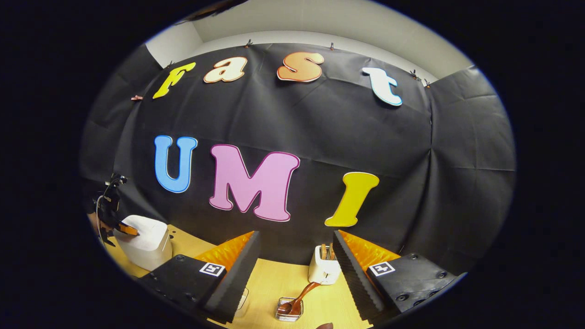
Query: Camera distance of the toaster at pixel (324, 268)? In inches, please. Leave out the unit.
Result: 16.3
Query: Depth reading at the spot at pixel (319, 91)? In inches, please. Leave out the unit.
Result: 20.8
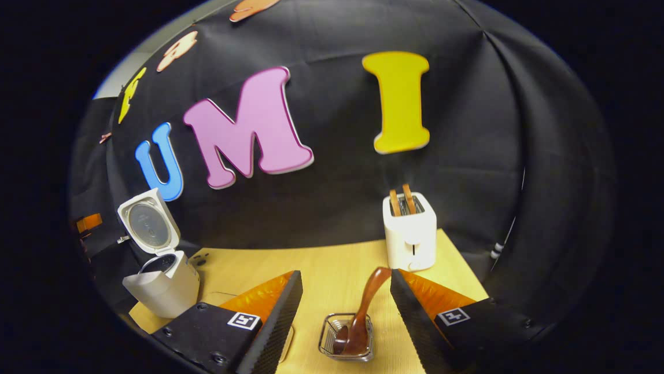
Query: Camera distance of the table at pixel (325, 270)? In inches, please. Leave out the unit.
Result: 19.8
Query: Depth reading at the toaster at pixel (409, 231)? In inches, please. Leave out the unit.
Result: 14.1
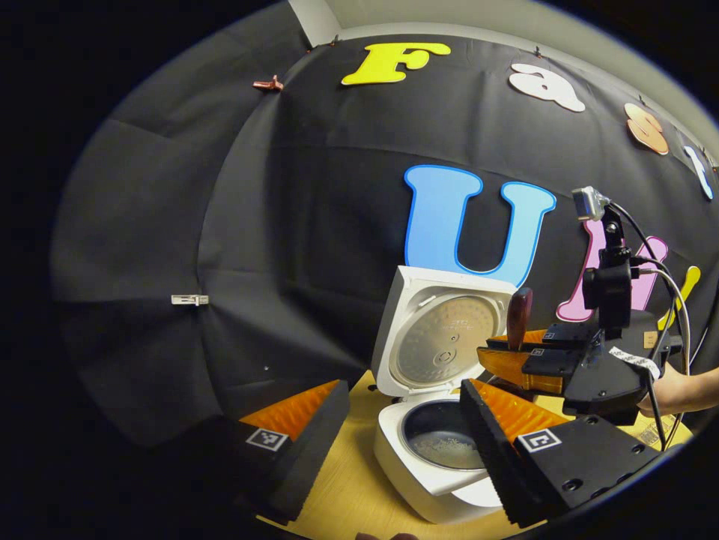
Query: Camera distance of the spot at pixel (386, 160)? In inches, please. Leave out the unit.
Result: 18.9
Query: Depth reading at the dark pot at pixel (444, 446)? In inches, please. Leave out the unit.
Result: 12.6
